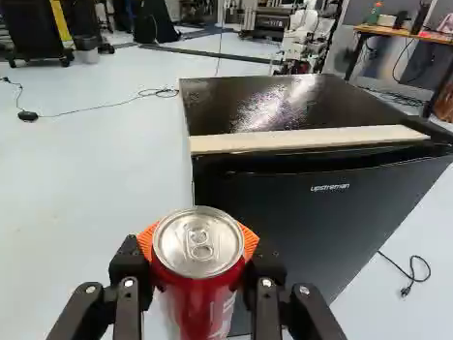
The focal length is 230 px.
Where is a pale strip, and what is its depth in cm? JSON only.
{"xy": [307, 138], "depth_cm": 40.5}
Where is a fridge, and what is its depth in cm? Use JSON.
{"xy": [317, 226], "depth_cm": 47.1}
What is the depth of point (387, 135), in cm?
41.0
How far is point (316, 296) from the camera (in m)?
0.117
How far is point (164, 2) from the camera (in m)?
4.883
